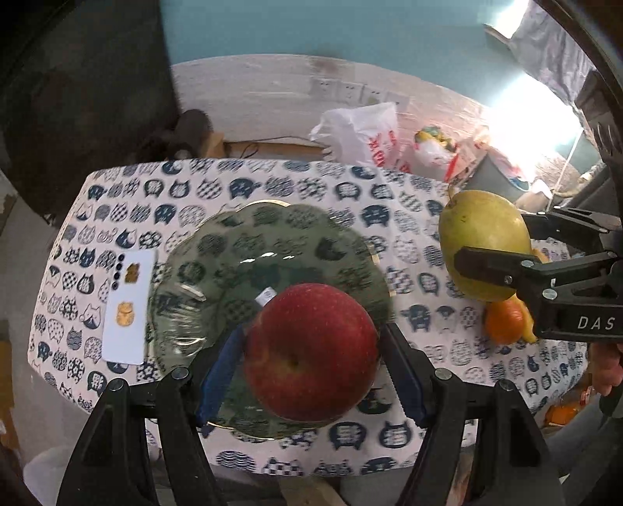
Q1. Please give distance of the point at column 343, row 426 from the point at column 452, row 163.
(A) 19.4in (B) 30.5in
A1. B

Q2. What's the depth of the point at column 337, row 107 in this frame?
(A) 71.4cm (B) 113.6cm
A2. A

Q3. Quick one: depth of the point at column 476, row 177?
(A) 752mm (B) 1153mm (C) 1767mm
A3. A

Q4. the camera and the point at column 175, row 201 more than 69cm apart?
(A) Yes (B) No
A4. B

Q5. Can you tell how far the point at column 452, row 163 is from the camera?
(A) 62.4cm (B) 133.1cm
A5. A

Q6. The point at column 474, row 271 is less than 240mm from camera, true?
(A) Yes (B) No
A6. A

